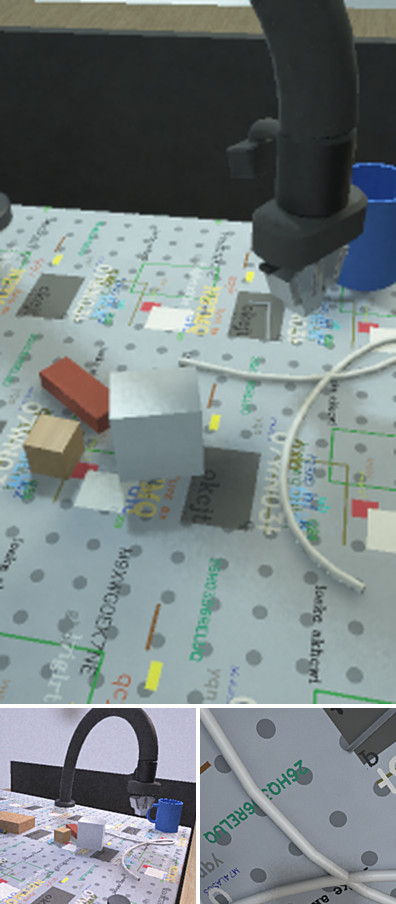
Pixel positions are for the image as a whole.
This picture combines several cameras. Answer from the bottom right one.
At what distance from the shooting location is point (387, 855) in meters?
0.17

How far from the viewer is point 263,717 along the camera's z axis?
0.16 metres

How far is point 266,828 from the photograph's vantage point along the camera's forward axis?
174 mm

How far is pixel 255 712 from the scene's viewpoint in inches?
6.19

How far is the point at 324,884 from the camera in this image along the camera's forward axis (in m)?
0.17

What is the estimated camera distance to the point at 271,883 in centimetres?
18.3

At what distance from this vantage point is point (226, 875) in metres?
0.19

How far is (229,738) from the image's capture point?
0.536 ft
